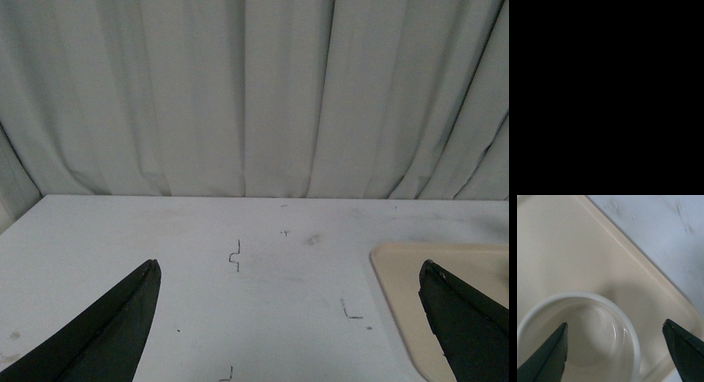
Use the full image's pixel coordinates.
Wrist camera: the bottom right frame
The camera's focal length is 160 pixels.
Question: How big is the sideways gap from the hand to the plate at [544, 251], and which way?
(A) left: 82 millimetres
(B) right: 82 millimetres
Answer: A

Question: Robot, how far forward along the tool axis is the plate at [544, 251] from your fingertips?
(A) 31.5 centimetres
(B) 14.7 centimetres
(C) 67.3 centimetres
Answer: B

